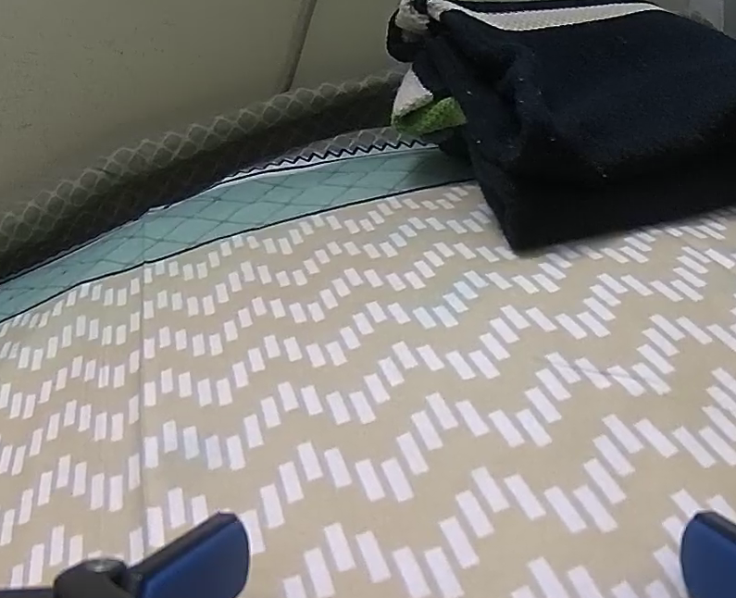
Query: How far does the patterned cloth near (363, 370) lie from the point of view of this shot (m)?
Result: 0.229 m
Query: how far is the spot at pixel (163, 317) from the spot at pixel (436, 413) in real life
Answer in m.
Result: 0.144 m
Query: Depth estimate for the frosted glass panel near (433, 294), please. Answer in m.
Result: I can't answer that: there isn't a frosted glass panel in the photo.
